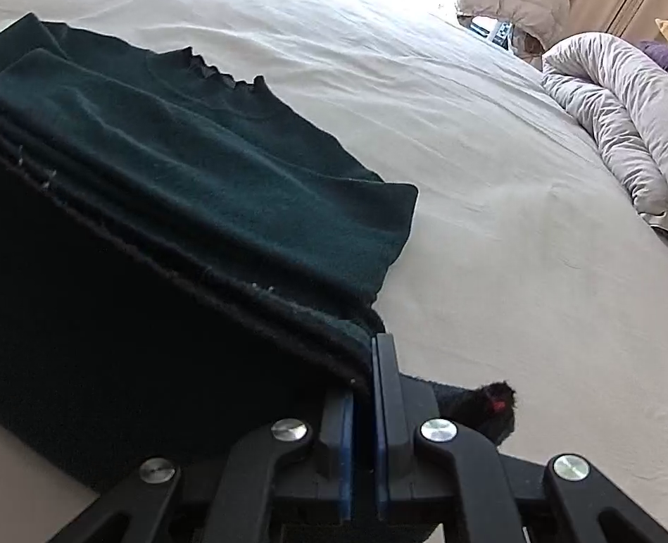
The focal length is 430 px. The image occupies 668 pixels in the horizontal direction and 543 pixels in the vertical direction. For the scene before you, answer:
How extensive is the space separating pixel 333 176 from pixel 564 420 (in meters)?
0.291

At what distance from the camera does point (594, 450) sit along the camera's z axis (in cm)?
28.8

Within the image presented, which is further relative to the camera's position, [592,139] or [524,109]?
[592,139]

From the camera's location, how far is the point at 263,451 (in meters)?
0.073

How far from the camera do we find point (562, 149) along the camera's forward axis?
2.513 feet

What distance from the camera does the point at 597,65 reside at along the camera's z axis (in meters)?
0.963

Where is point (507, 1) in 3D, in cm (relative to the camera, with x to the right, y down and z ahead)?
(82.2, -128.0, 164.4)

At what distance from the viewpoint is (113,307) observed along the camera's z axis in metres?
0.138

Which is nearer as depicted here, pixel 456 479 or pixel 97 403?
pixel 456 479

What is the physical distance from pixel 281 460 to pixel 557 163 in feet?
2.558

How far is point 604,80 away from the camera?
96.6 cm

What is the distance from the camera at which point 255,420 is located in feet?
0.439

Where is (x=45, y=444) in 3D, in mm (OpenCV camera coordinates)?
(-118, 73, 137)

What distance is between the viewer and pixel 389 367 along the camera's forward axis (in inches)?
3.83

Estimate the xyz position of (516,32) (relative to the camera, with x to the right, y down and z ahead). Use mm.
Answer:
(919, -1204, 1805)

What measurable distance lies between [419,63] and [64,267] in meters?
0.776

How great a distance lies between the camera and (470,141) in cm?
57.4

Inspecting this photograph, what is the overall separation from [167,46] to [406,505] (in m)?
0.533

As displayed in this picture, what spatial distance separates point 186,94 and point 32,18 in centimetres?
21.5

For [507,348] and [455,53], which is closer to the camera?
[507,348]

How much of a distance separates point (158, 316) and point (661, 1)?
2.645m

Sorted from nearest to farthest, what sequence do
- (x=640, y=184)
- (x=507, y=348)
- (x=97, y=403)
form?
1. (x=97, y=403)
2. (x=507, y=348)
3. (x=640, y=184)

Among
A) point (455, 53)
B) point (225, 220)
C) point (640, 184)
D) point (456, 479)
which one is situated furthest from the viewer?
point (455, 53)
